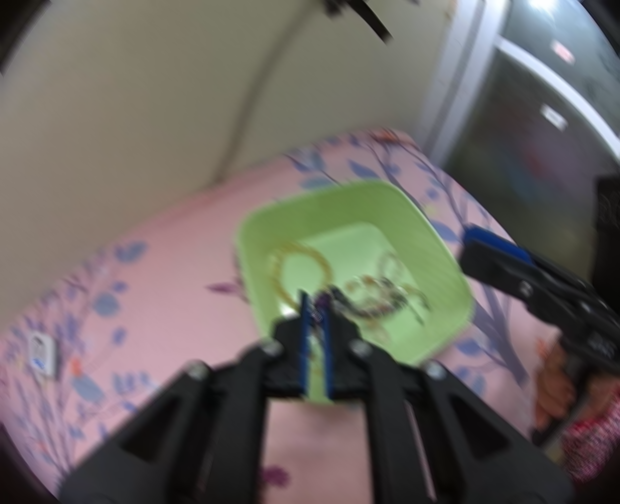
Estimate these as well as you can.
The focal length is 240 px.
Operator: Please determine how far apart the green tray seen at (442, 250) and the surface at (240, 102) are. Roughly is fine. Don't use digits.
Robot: twenty-five centimetres
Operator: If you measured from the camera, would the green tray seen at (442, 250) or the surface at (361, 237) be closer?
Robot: the green tray seen at (442, 250)
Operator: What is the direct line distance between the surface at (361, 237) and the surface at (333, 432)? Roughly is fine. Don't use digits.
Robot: twenty centimetres
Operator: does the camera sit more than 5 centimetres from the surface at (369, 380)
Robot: yes
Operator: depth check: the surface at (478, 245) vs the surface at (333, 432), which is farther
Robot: the surface at (333, 432)
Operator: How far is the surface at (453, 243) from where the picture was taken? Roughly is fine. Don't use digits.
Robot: twenty-seven centimetres
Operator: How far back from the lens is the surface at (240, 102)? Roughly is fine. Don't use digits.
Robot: twenty-one centimetres
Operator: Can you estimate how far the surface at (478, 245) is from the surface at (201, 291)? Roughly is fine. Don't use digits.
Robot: twenty-four centimetres
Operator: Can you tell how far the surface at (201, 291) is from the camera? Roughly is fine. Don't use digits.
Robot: twenty-two centimetres
